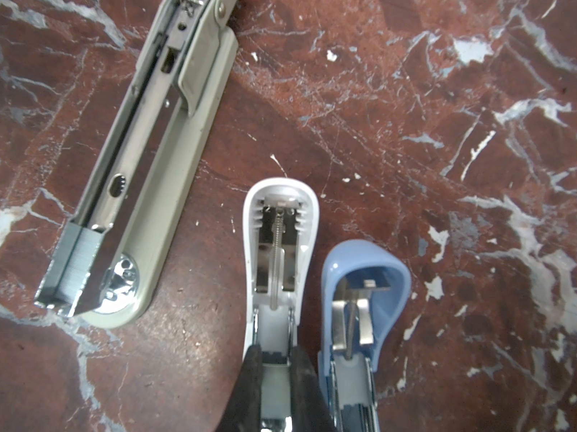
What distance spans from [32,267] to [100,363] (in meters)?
0.057

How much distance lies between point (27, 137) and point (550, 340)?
0.286 meters

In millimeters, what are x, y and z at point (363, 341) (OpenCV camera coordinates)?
(30, 48, 101)

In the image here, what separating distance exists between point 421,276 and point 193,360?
4.71 inches

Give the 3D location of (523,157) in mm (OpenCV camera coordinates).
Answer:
(125, -29, 139)

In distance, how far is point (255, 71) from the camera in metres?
0.133

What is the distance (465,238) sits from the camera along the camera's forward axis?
0.132 meters

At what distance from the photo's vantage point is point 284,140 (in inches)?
5.12

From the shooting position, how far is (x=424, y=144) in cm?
13.5

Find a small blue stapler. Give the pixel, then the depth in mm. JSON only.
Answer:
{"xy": [366, 284], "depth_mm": 79}

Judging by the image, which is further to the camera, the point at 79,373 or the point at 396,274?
the point at 79,373

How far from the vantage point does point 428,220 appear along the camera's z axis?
0.431ft

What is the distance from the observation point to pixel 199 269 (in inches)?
4.71

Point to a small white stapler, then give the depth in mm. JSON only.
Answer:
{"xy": [280, 231], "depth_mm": 98}

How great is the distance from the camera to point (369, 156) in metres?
0.133

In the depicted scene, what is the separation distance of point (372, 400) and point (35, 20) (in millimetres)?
250

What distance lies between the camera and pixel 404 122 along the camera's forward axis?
5.35 inches

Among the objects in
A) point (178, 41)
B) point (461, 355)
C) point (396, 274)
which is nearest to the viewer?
point (396, 274)

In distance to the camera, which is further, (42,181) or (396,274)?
(42,181)
